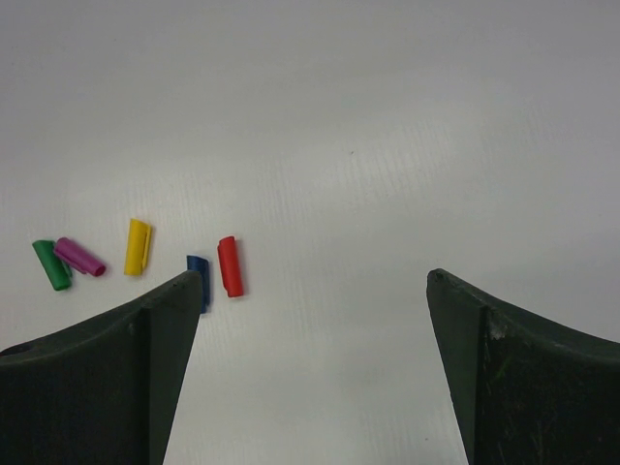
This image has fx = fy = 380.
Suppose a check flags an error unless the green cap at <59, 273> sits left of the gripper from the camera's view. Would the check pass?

Yes

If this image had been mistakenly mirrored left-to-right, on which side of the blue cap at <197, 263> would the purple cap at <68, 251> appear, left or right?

Right

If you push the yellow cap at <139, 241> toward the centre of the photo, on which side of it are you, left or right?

Left

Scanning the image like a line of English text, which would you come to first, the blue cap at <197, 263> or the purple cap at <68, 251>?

The purple cap

